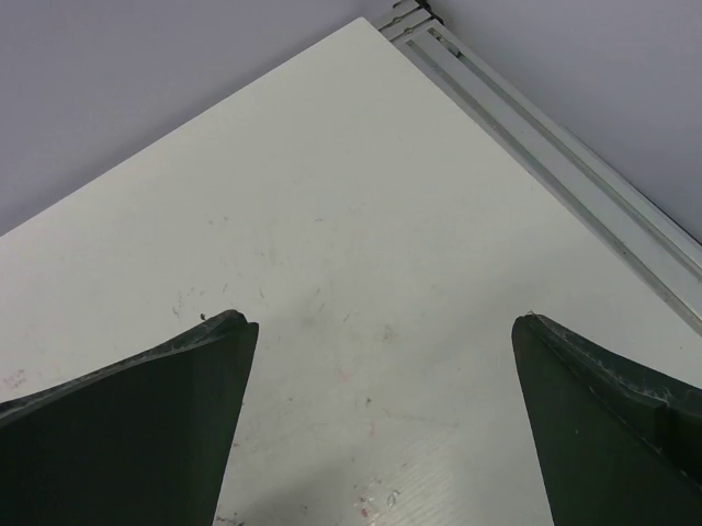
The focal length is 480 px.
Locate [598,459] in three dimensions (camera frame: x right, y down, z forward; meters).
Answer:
(0.047, 0.037, 0.086)

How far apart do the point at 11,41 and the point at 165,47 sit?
0.136 meters

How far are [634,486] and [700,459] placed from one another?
1.9 cm

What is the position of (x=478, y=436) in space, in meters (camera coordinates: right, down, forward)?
(0.089, 0.120, 0.322)

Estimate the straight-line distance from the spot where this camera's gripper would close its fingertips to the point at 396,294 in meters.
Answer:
0.249

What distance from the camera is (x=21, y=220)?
2.022 feet

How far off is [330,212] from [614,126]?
0.874ft

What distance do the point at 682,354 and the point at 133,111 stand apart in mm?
599

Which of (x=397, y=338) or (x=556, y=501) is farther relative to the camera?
(x=397, y=338)

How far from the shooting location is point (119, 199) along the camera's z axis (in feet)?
1.869

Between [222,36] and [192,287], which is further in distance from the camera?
[222,36]

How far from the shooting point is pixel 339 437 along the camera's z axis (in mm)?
354

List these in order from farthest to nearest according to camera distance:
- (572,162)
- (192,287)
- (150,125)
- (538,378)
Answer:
(150,125) → (192,287) → (572,162) → (538,378)

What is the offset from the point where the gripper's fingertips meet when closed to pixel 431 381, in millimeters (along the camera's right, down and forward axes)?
(51, 71, 202)

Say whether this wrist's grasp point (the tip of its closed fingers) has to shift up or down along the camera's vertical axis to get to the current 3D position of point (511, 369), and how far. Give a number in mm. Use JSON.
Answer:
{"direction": "down", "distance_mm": 60}

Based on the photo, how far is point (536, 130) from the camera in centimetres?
45.1

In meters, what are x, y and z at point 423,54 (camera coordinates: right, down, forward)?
(0.086, -0.245, 0.550)

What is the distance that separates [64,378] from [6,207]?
260mm

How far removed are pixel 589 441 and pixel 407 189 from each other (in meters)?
0.370

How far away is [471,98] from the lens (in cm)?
49.6

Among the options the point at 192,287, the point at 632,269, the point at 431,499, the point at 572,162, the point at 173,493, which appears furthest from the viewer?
the point at 192,287

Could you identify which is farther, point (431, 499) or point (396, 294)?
point (396, 294)

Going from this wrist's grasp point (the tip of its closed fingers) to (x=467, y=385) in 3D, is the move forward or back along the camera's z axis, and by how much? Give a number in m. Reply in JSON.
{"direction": "forward", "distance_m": 0.192}

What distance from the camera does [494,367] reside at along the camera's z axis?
0.341 metres

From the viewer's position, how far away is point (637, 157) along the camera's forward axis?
38.8cm

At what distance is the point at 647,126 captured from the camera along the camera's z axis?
35.8 cm

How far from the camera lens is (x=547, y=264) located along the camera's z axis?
36.5cm
